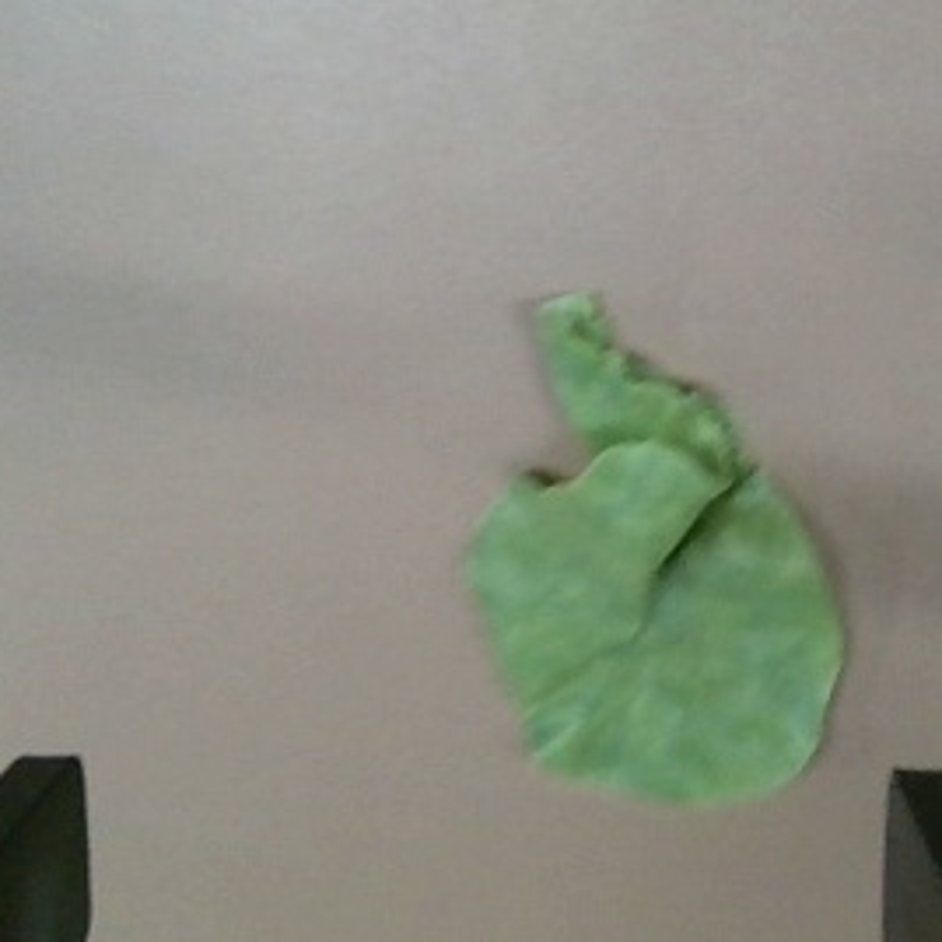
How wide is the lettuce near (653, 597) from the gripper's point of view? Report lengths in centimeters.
The lettuce near (653, 597): about 10.2 centimeters.
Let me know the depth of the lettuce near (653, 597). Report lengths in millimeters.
That's 387 millimeters.
